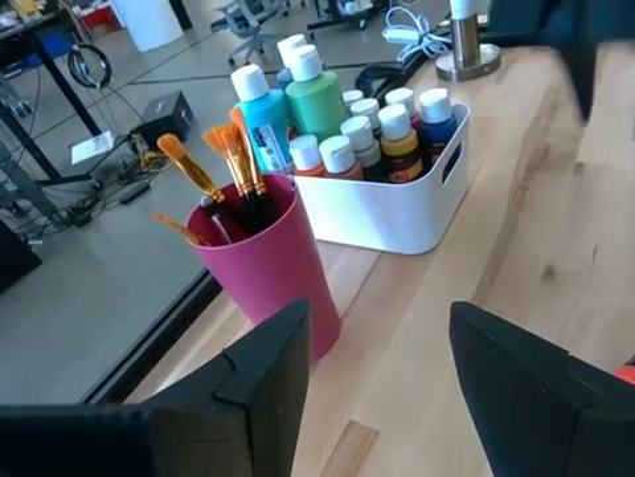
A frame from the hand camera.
- Looking at the picture, what's the actual width of the white cap @ 249,77 (m)? Number only.
= 0.028
- which one is more distant the magenta cup or the bottle @ 314,93
= bottle
